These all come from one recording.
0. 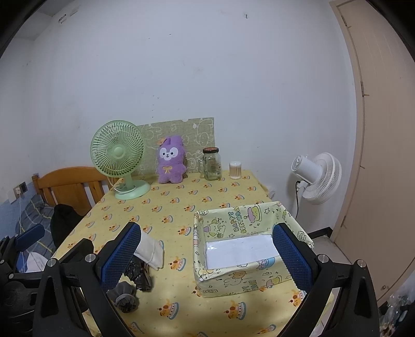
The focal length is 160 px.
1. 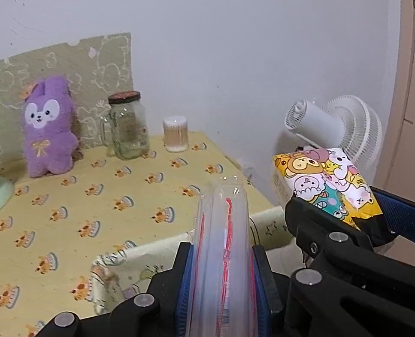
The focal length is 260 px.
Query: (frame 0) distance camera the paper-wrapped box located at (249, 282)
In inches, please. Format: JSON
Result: {"value_in": 8}
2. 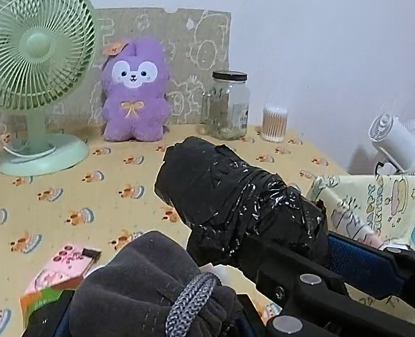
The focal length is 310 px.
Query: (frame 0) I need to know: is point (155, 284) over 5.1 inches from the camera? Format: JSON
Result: {"value": true}
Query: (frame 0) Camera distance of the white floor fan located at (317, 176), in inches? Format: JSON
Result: {"value_in": 26}
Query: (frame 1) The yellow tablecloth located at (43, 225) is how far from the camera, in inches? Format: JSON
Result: {"value_in": 15}
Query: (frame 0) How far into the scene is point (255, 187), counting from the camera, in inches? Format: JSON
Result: {"value_in": 25}
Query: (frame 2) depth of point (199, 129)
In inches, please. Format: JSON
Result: {"value_in": 28}
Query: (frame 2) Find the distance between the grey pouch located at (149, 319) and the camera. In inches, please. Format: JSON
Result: {"value_in": 3}
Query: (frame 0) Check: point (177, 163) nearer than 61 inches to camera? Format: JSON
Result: {"value": true}
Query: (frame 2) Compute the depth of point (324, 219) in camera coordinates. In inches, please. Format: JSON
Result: {"value_in": 5}
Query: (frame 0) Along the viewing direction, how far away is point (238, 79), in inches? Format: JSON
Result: {"value_in": 27}
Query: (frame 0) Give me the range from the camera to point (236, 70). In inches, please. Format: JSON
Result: {"value_in": 26}
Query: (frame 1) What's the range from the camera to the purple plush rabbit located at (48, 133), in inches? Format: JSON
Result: {"value_in": 19}
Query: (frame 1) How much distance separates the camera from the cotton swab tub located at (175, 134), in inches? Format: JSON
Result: {"value_in": 23}
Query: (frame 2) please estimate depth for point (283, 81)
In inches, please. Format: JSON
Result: {"value_in": 31}
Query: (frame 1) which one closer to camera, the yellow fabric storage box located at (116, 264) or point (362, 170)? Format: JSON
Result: {"value": "yellow fabric storage box located at (116, 264)"}
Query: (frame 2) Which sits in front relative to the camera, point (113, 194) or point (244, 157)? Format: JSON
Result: {"value": "point (113, 194)"}
